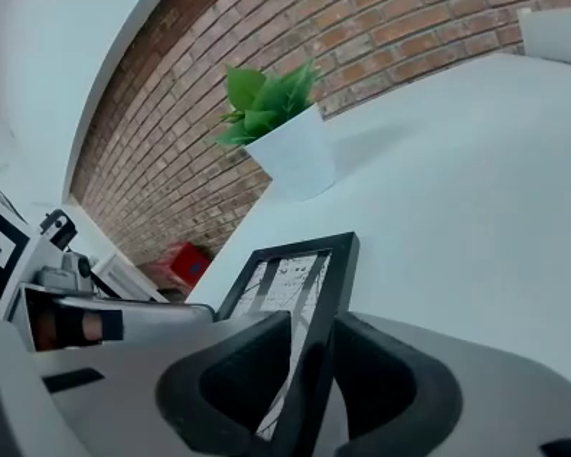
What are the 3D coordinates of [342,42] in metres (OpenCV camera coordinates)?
(0.153, -0.539, 0.490)

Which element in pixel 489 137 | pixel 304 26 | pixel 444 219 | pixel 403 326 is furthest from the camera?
pixel 304 26

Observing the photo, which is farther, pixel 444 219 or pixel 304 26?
pixel 304 26

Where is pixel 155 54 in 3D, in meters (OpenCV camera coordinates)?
(-0.557, -0.690, 0.675)

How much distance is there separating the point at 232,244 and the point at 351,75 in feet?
1.963

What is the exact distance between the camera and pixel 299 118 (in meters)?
0.217

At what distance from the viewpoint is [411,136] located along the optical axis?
0.248 m

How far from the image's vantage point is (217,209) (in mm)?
1155

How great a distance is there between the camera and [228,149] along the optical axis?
87.4 centimetres

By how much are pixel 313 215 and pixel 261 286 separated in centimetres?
10.7

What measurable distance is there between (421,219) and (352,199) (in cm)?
8.6

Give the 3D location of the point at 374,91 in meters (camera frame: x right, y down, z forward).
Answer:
(0.263, -0.416, 0.552)

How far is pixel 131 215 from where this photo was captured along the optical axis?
157.0cm

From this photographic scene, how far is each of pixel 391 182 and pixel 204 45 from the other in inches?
32.73

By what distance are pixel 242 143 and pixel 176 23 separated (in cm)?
79.2

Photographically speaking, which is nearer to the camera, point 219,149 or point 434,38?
point 434,38

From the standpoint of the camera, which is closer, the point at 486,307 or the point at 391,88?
the point at 486,307

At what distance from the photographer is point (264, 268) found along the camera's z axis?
0.610 feet

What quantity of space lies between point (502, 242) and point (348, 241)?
10.2 centimetres

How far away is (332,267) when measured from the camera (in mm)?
150

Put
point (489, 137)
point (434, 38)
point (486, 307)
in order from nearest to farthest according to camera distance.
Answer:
point (486, 307) → point (489, 137) → point (434, 38)

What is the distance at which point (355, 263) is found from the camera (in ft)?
0.507

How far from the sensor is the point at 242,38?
56.3 cm
